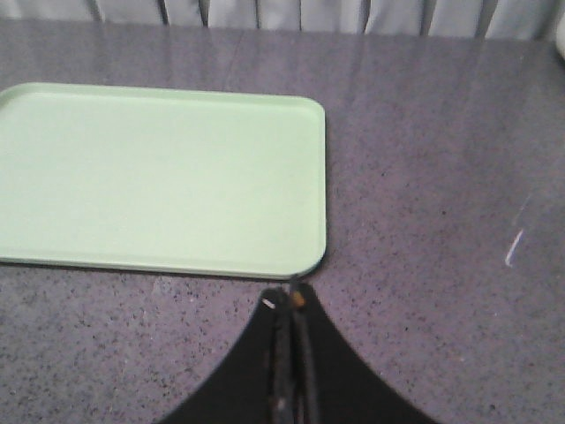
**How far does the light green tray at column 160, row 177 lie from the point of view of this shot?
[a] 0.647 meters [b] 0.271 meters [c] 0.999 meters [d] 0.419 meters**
[d]

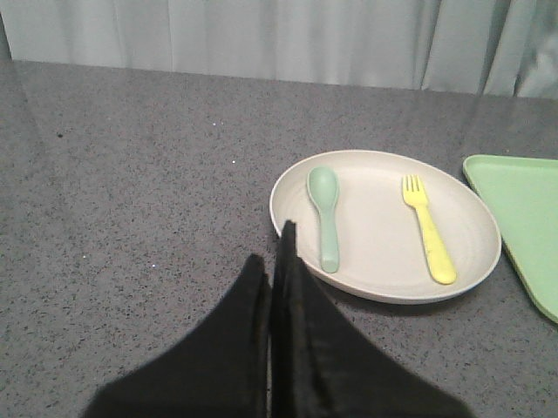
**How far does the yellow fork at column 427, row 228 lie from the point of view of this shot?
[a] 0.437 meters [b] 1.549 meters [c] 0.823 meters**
[a]

